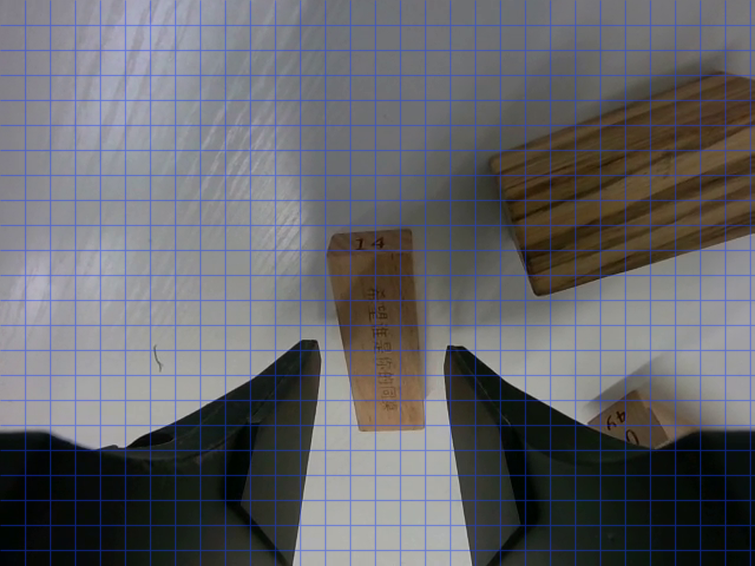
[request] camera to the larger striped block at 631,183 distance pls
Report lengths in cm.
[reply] 9.9 cm
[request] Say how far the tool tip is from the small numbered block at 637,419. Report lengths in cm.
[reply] 9.3 cm
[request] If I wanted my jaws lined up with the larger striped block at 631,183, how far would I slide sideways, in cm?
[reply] 5.6 cm right
